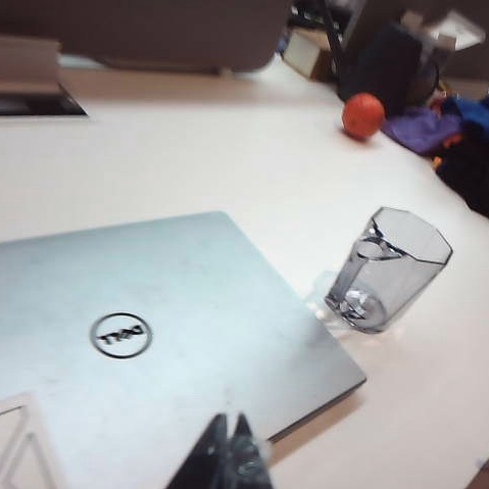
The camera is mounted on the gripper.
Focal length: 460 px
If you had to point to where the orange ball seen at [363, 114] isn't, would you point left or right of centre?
left
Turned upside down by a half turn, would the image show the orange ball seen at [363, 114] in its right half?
no
